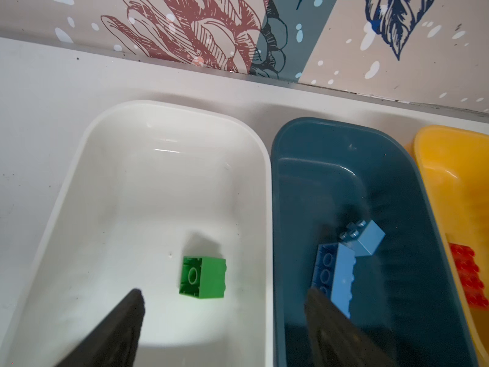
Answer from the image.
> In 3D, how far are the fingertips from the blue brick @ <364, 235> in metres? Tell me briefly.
Something like 0.193 m.
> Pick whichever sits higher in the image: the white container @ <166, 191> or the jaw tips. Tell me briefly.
The white container @ <166, 191> is higher in the image.
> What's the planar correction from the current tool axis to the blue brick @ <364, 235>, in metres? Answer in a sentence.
The alignment correction needed for the blue brick @ <364, 235> in the gripper's own frame is 0.150 m to the right and 0.059 m down.
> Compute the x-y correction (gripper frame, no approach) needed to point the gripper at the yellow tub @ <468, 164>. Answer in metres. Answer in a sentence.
In the gripper's own frame, pointing the fingers straight at the yellow tub @ <468, 164> calls for a shift of 0.347 m to the right and 0.025 m down.
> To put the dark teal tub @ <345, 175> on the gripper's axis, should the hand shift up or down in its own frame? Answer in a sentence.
For pointing at the dark teal tub @ <345, 175>, the required vertical shift in the end effector's frame is down.
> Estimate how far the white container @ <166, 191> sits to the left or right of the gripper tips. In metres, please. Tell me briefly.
Close to 0.061 m to the left.
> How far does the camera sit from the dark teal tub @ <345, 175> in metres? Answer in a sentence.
The dark teal tub @ <345, 175> sits about 0.274 m away.
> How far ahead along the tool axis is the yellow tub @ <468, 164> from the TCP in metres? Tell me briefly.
Around 0.201 m forward.
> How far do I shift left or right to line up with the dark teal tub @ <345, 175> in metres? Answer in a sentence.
It's 0.165 m to the right.
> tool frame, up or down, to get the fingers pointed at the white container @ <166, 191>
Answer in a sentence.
For pointing at the white container @ <166, 191>, the required vertical shift in the gripper's own frame is down.
